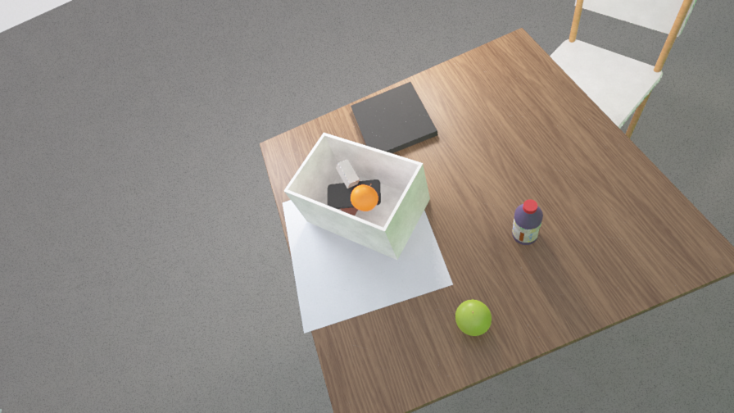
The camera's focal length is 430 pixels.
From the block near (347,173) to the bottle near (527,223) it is 471 millimeters.
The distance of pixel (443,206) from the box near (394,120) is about 337 millimeters.
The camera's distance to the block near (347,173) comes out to 1151 millimeters.
